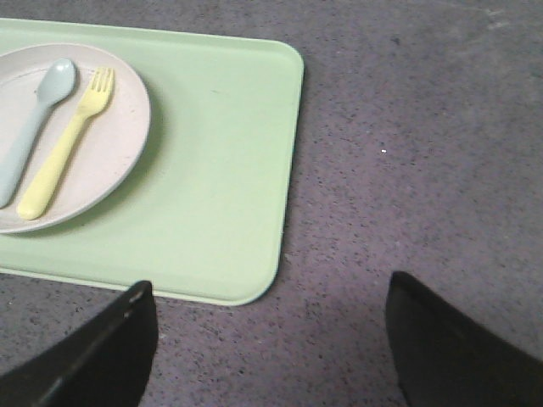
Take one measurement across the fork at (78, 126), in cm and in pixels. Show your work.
True size ≈ 16.0 cm
Edges: (25, 218), (112, 68)
Size in pixels = √((112 − 25)² + (218 − 68)²) = 173 px
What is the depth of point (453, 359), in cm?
7.8
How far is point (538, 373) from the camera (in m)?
0.07
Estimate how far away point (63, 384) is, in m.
0.07
